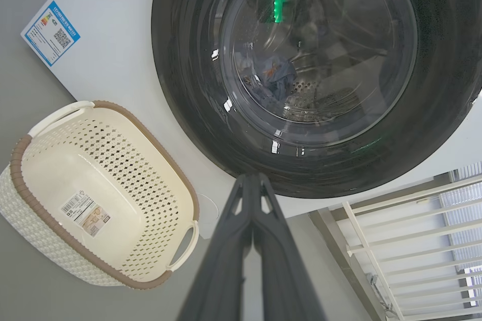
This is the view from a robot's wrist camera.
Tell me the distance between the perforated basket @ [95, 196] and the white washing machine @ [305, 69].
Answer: 448 millimetres
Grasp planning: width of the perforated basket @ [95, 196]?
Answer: 281 millimetres
